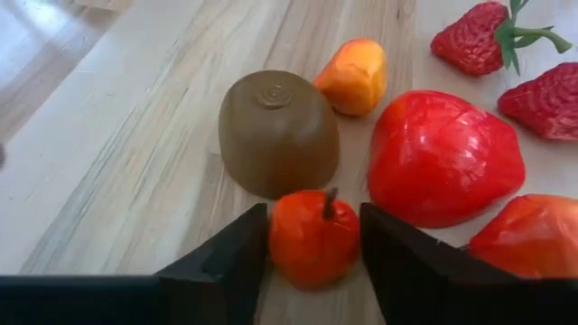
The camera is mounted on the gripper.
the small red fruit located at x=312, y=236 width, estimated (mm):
29
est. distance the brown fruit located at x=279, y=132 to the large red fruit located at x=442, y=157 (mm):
55
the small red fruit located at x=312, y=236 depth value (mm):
89
